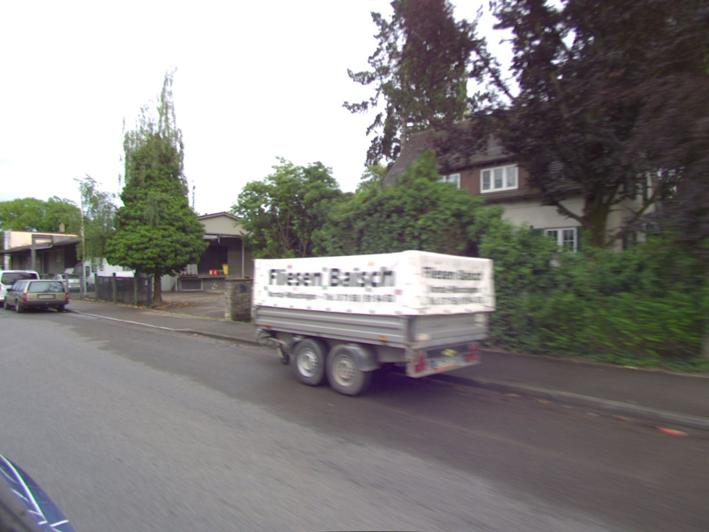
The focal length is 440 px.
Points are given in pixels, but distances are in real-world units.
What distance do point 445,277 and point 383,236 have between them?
15.8ft

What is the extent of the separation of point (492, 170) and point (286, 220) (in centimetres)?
896

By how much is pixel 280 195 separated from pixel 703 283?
12389 millimetres

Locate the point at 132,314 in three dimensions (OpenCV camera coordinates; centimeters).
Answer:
(-918, 194, 1880)

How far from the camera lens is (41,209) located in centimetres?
7897

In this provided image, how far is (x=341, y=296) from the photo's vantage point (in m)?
5.72

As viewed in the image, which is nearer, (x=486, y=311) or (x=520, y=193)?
(x=486, y=311)

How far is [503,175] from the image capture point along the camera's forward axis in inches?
713

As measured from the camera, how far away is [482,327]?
19.2 feet

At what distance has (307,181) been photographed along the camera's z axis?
15361 mm

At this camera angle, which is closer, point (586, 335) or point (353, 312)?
point (353, 312)

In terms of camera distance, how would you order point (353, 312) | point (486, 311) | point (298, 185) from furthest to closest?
point (298, 185), point (486, 311), point (353, 312)

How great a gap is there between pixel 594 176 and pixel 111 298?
76.7ft

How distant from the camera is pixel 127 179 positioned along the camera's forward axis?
20317 mm

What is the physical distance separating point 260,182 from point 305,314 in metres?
10.1

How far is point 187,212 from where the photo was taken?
21.3 meters

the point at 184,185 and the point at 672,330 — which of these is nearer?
the point at 672,330

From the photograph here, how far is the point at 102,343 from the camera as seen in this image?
10.6 meters

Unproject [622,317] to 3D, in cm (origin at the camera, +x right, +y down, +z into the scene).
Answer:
(508, 94, 814)

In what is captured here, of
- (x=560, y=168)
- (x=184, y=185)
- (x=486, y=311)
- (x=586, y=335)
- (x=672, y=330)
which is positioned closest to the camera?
(x=486, y=311)

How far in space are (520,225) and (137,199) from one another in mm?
18295

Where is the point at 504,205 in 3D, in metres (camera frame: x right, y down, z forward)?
(3.25, -1.27, 9.42)

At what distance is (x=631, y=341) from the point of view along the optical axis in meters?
6.81
